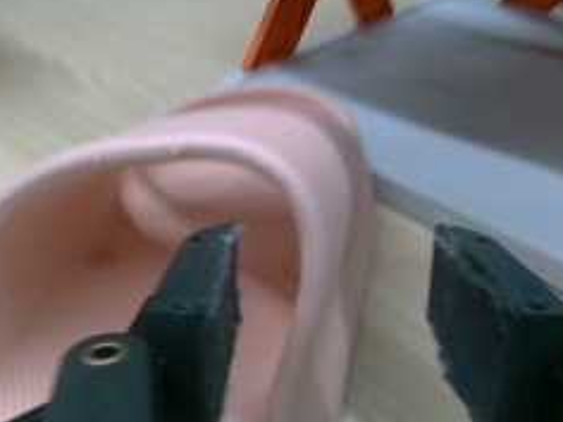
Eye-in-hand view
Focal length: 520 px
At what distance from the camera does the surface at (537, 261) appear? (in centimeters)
18.4 centimeters.
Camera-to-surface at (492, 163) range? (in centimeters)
22.8 centimeters.
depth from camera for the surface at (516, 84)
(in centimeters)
29.1 centimeters.
